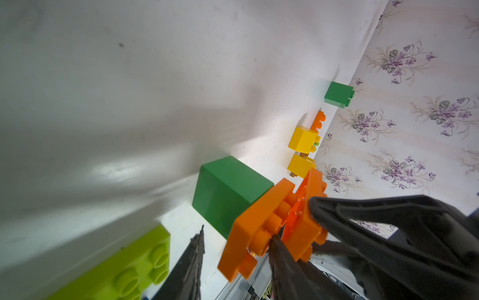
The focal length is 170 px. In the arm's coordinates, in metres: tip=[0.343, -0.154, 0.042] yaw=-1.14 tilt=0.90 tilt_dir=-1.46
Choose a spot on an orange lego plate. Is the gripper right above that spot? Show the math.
Orange lego plate: pixel (248, 228)
Spot straight below the gripper: (218, 226)
Gap right in the picture: about 0.000 m
Gap up in the picture: about 0.028 m
Picture right, in the arm's axes = (cos(yaw), sin(yaw)) = (cos(-1.14), sin(-1.14)) = (0.418, -0.909)
Picture up, in the arm's axes = (-sin(yaw), cos(yaw)) = (0.909, 0.418)
Move = gap right * picture right + gap up * picture up = 0.000 * (0.418, -0.909) + 0.028 * (0.909, 0.418) = (0.025, 0.012) m
Goal = tip + move = (0.343, -0.154) + (0.025, 0.012) = (0.368, -0.142) m
Length of the move = sqrt(0.025^2 + 0.012^2) = 0.028 m
Lined up (within 0.02 m)? 0.028 >= 0.02, so no
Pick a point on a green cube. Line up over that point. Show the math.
Green cube: pixel (227, 191)
Spot straight below the gripper: (218, 226)
Gap right in the picture: about 0.011 m
Gap up in the picture: about 0.020 m
Picture right, in the arm's axes = (cos(yaw), sin(yaw)) = (cos(-1.14), sin(-1.14)) = (0.418, -0.909)
Picture up, in the arm's axes = (-sin(yaw), cos(yaw)) = (0.909, 0.418)
Move = gap right * picture right + gap up * picture up = 0.011 * (0.418, -0.909) + 0.020 * (0.909, 0.418) = (0.023, -0.002) m
Goal = tip + move = (0.343, -0.154) + (0.023, -0.002) = (0.366, -0.156) m
Length of the move = sqrt(0.023^2 + (-0.002)^2) = 0.023 m
Lined up before moving (within 0.02 m)? 0.023 >= 0.02, so no
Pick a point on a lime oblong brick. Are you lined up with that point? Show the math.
Lime oblong brick: pixel (124, 270)
Spot straight below the gripper: (218, 226)
Gap right in the picture: about -0.046 m
Gap up in the picture: about 0.011 m (as if seen from straight overhead; perspective puts the point's pixel below the landing spot)
Picture right, in the arm's axes = (cos(yaw), sin(yaw)) = (cos(-1.14), sin(-1.14)) = (0.418, -0.909)
Picture up, in the arm's axes = (-sin(yaw), cos(yaw)) = (0.909, 0.418)
Move = gap right * picture right + gap up * picture up = -0.046 * (0.418, -0.909) + 0.011 * (0.909, 0.418) = (-0.009, 0.046) m
Goal = tip + move = (0.343, -0.154) + (-0.009, 0.046) = (0.334, -0.108) m
Length of the move = sqrt((-0.009)^2 + 0.046^2) = 0.047 m
Lined up (within 0.02 m)? 0.047 >= 0.02, so no
